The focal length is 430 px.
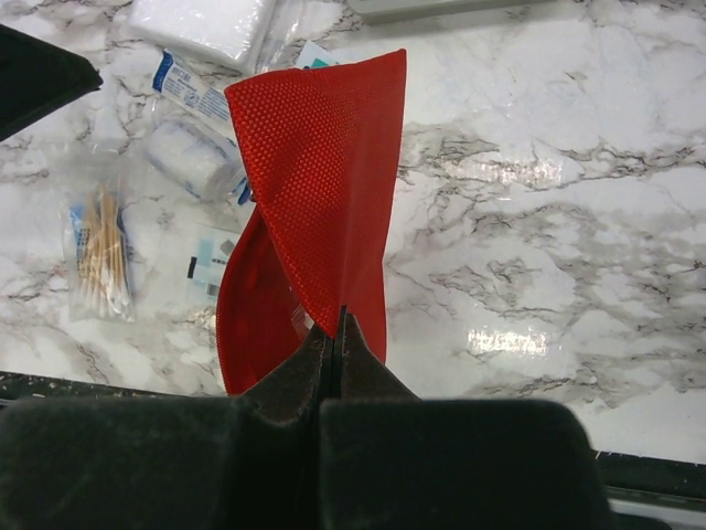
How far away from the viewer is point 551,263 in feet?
0.98

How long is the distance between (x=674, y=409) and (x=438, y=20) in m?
0.31

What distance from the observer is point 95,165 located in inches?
13.36

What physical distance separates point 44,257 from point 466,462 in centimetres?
41.9

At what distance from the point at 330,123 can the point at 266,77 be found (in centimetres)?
2.0

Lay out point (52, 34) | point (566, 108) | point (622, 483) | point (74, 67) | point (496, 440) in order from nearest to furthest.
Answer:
point (496, 440) → point (74, 67) → point (566, 108) → point (622, 483) → point (52, 34)

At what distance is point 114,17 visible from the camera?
0.33 metres

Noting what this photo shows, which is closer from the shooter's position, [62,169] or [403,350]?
[403,350]

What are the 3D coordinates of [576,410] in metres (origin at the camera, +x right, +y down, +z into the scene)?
(0.158, 0.102, 0.307)

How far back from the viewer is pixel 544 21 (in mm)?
284

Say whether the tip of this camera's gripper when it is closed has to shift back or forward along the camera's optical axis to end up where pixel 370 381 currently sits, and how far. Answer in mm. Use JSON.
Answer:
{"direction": "back", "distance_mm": 61}

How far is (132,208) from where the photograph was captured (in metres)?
0.34

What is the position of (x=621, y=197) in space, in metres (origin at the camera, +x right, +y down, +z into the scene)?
(0.179, -0.047, 0.288)

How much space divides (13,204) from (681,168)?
50.2 centimetres

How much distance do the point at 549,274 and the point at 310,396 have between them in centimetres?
26.3

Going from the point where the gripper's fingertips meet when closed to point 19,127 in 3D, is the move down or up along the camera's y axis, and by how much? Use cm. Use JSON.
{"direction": "up", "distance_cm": 7.7}

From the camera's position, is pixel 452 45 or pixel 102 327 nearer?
pixel 452 45

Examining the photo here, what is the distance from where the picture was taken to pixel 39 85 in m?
0.18

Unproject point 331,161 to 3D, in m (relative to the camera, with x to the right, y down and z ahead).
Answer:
(-0.006, -0.027, 0.113)

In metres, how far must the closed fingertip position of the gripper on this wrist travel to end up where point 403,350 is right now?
0.18

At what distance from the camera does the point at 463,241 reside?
30.6 cm

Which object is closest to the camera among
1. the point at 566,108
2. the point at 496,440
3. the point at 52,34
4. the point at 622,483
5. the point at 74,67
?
the point at 496,440

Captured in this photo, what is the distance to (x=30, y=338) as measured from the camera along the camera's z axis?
365 mm

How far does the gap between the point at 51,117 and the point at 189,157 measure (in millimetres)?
137

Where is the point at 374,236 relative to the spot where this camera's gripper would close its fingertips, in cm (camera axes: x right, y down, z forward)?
(1.3, -3.1, 0.8)

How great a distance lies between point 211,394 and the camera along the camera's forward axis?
34.5 cm

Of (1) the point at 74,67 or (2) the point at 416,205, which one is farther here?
(2) the point at 416,205
